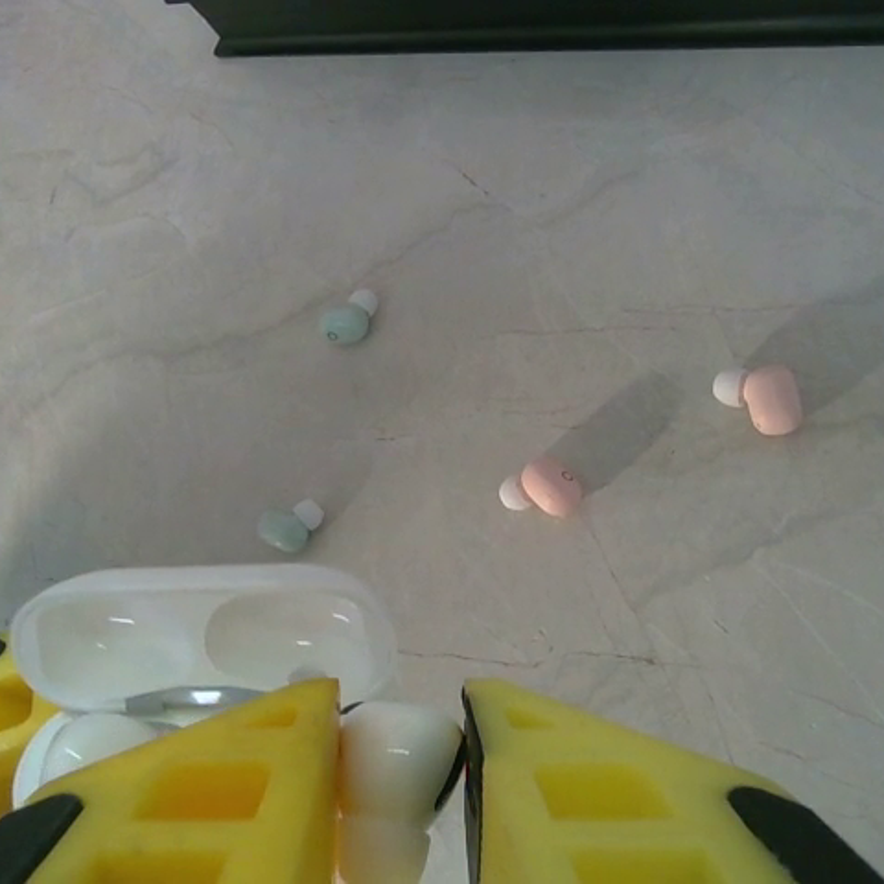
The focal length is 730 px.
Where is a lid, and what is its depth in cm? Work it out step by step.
Location: (107, 636)
Edges: (11, 644), (392, 631)
Apparent size = sqrt((392 - 11)**2 + (644 - 631)**2) = 381 px
Real size ~ 6.0 cm
Depth = focal length * real size / apparent size = 730 * 6.0 / 381 = 11.5 cm
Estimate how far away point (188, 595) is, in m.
0.109
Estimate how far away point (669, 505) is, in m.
0.232
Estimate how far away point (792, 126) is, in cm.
24.5
